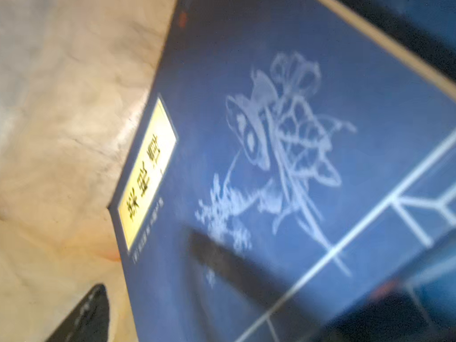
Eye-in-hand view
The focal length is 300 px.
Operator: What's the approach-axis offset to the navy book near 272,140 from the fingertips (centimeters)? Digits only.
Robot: 1.5
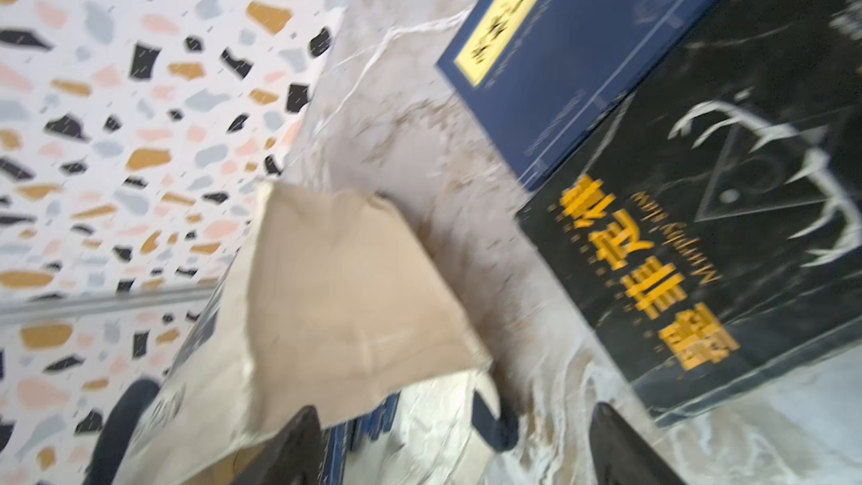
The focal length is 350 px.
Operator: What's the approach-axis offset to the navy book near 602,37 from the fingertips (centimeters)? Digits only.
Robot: 16.5
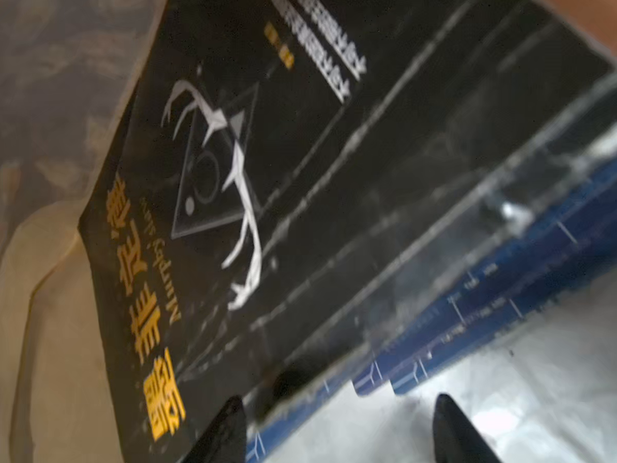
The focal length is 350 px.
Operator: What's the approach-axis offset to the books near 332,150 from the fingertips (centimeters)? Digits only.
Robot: 2.1
